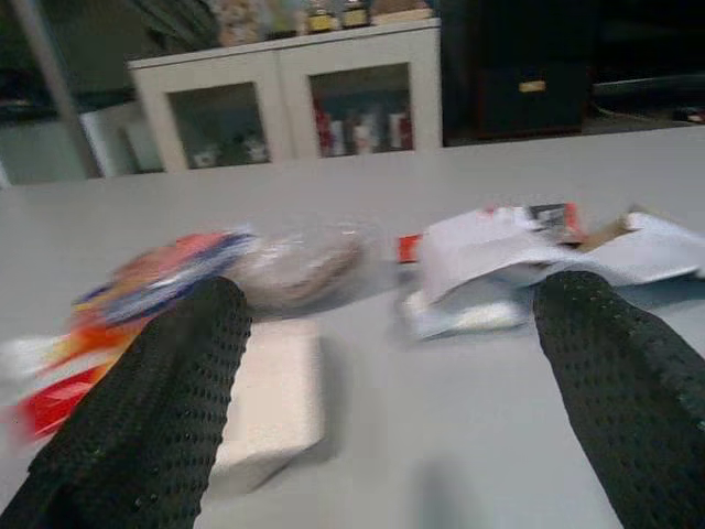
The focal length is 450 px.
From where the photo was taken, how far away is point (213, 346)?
0.081 m

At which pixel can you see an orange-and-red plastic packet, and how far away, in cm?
[155,277], 30.9 cm

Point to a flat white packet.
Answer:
(270, 402)

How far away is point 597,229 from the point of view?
0.408 m

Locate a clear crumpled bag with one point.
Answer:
(299, 266)

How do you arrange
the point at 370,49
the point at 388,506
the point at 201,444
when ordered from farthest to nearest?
the point at 370,49
the point at 388,506
the point at 201,444

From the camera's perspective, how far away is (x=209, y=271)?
325 millimetres

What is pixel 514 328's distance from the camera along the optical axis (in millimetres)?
300

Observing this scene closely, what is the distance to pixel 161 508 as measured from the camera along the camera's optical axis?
6.3 centimetres

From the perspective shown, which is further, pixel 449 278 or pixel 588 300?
pixel 449 278

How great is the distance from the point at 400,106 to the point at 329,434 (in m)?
0.931

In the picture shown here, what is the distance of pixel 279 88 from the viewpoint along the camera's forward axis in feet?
3.369

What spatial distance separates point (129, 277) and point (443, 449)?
24.9cm

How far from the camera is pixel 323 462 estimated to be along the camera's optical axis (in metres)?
0.222

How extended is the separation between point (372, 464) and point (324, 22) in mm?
1257

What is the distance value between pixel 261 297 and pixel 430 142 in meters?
0.809

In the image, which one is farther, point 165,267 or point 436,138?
point 436,138

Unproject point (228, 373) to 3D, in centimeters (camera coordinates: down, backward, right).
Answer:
(2.2, -8.9, -2.5)

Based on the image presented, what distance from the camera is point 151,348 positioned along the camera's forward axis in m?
0.071

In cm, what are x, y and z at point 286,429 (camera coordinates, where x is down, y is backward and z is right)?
(8.1, -22.0, -3.4)
